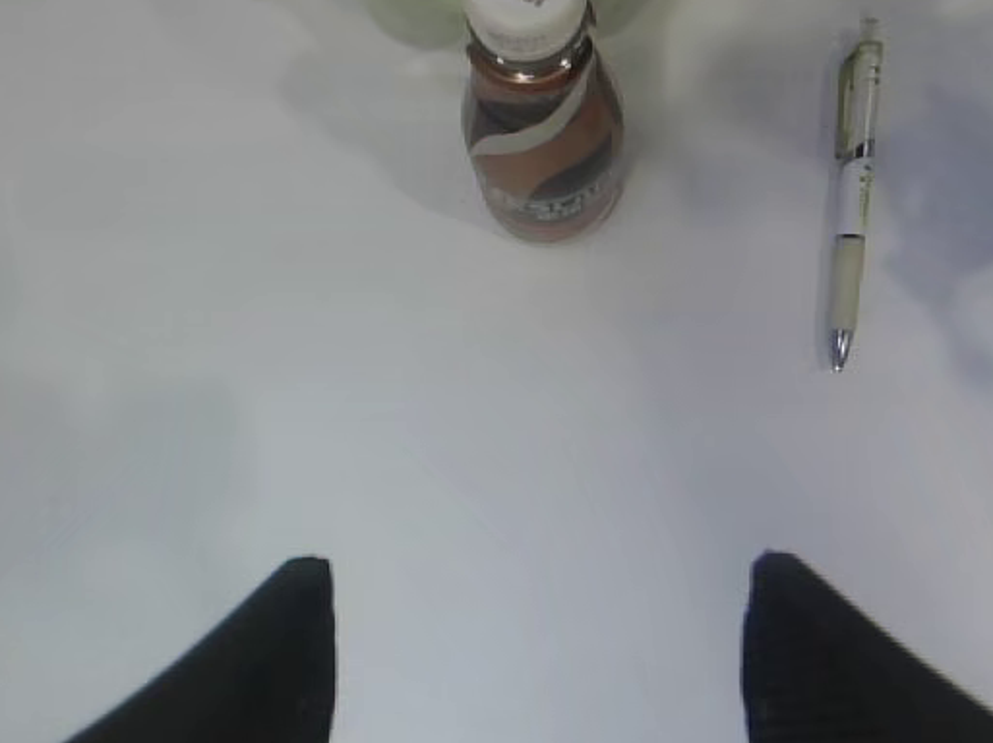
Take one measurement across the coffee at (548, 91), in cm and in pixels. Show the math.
Physical size ≈ 5.1 cm
Endpoints: (465, 91), (616, 91)
Size in the image = 616 - 465 = 151 px
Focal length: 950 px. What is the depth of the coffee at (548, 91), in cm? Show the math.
Depth = focal length × physical size / size in the image = 950 × 5.1 / 151 = 32.1 cm
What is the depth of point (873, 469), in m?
0.380
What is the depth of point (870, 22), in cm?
40.6
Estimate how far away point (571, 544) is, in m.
0.383
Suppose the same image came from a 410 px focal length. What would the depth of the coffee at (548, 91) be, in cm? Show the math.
Depth = focal length × physical size / size in the image = 410 × 5.1 / 151 = 13.8 cm
